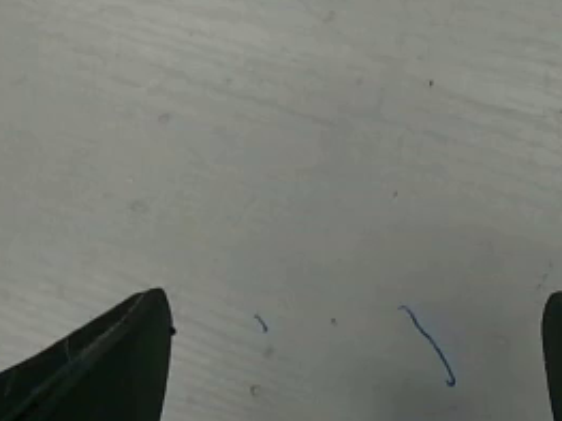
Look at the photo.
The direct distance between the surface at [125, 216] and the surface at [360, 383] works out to 0.08 m.
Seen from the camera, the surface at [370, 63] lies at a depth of 0.22 m.
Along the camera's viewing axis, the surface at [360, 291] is 0.22 m out.
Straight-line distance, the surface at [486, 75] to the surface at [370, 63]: 0.03 m.
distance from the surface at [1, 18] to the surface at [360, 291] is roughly 0.13 m
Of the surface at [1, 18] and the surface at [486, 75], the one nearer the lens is the surface at [486, 75].
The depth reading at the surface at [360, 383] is 0.22 m.
